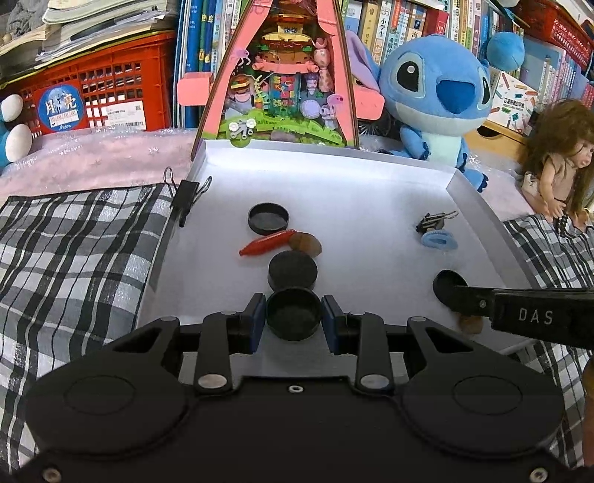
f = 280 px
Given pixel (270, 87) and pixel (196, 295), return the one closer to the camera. pixel (196, 295)
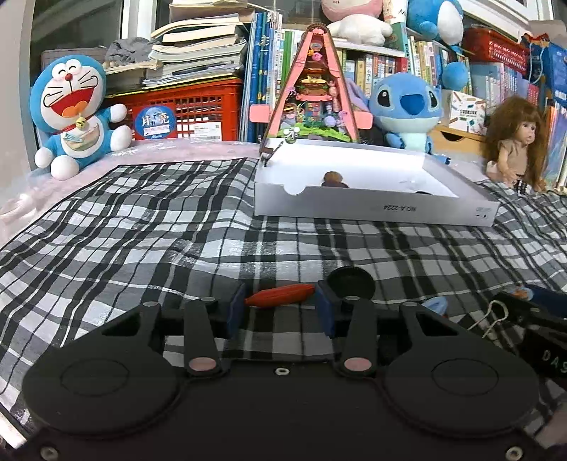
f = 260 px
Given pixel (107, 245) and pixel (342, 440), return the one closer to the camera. pixel (342, 440)
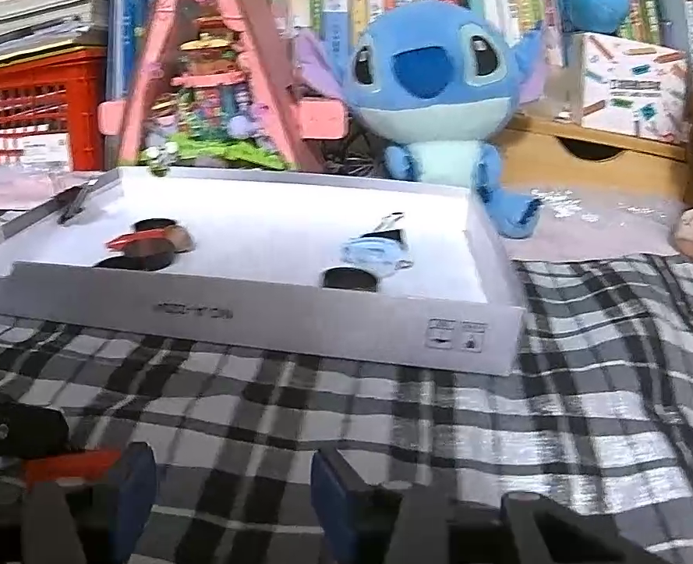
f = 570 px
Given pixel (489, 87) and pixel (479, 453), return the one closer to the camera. pixel (479, 453)
